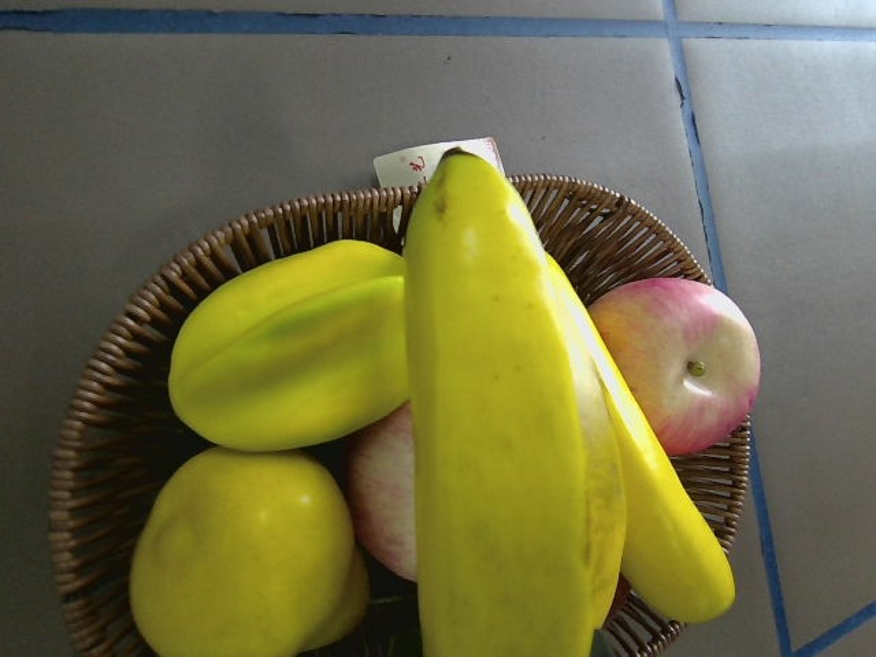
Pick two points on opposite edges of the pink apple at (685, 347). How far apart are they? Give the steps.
Physical span ≈ 7.5 cm
Endpoints: (647, 280), (732, 431)
Apparent span = sqrt((732 - 647)^2 + (431 - 280)^2) = 173 px
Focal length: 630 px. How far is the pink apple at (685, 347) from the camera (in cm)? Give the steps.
Depth = focal length * physical span / apparent span = 630 * 7.5 / 173 = 27.3 cm
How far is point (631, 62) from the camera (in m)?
0.370
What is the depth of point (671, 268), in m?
0.321
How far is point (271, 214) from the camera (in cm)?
23.2
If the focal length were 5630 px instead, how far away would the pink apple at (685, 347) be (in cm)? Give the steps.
Depth = focal length * physical span / apparent span = 5630 * 7.5 / 173 = 244.1 cm
